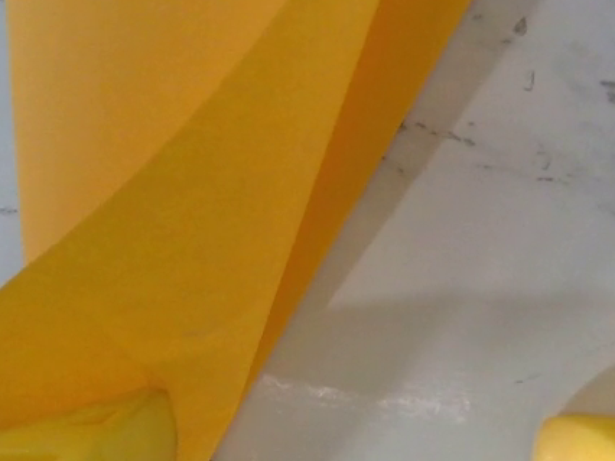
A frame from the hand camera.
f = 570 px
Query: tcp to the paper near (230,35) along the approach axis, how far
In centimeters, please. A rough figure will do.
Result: 2 centimeters
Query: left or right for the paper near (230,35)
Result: left
